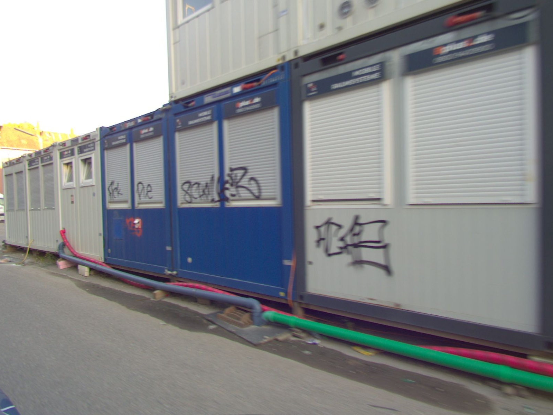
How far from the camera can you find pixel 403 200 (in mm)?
3383

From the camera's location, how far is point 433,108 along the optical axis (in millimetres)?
3193

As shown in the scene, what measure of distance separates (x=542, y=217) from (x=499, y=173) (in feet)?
1.41

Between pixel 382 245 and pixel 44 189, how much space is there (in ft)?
30.5

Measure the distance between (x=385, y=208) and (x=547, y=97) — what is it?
4.77ft

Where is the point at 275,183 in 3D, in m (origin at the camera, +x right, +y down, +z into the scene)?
(-0.01, -0.29, 4.28)

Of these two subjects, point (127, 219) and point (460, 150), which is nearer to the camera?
point (460, 150)

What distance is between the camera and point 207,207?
503 cm

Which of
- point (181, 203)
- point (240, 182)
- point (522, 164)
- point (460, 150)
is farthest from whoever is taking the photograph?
point (181, 203)

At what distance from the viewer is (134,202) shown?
6.24 metres

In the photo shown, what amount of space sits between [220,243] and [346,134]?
2329 millimetres

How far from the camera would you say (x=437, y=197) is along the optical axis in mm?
3185

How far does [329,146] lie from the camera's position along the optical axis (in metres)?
3.80

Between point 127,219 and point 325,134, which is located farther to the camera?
point 127,219

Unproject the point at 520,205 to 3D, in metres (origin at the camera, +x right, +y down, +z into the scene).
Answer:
(1.91, -0.01, 2.85)

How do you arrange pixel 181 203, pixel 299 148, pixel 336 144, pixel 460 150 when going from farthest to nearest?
pixel 181 203, pixel 299 148, pixel 336 144, pixel 460 150

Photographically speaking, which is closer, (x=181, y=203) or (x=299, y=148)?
(x=299, y=148)

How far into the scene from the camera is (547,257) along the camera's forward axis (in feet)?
9.08

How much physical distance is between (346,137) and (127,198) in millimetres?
4548

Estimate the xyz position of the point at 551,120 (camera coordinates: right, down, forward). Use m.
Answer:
(2.03, -0.62, 2.70)

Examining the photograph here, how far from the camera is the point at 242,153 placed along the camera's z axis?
4.60 meters

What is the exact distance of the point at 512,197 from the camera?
287 centimetres

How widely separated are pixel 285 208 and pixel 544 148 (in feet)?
7.98
